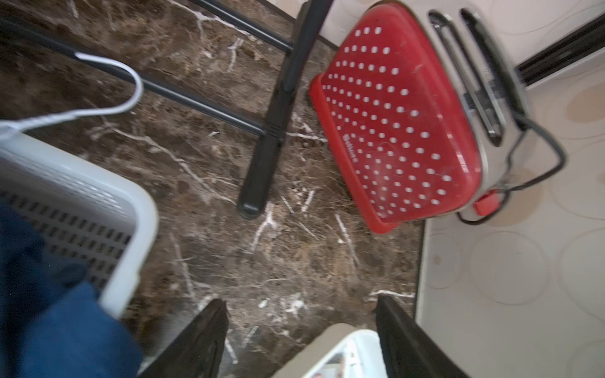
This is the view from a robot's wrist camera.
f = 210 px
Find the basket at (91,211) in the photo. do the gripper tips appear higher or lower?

The gripper tips are lower in the photo.

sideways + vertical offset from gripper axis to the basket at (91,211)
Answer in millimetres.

Aligning the claw with the basket at (91,211) in the gripper's own frame takes 243 millimetres to the left and 43 millimetres down.

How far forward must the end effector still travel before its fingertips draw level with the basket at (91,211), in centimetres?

About 14 centimetres along the axis.

